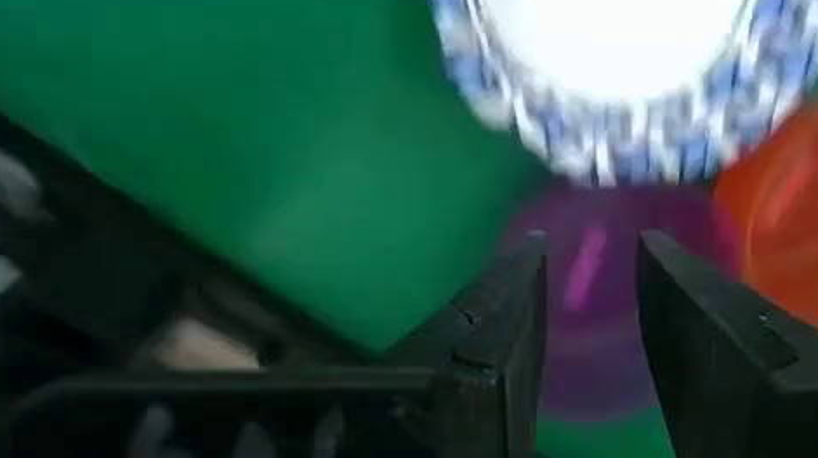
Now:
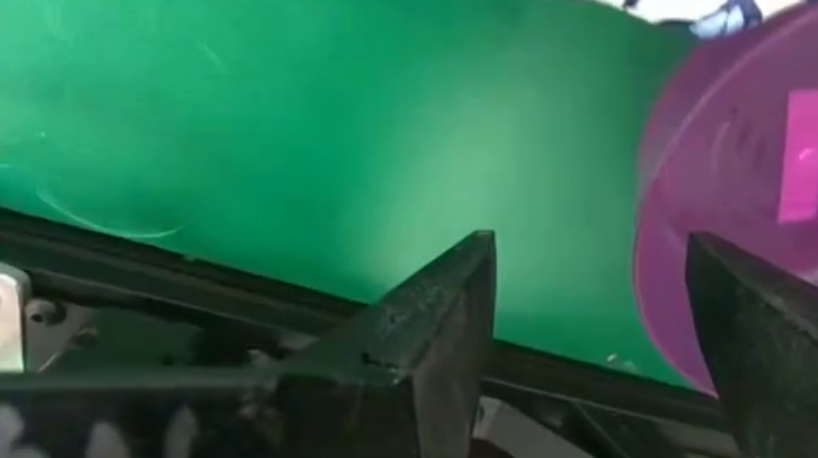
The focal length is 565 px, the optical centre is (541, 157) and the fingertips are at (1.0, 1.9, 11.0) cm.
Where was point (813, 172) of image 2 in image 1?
[587, 277]
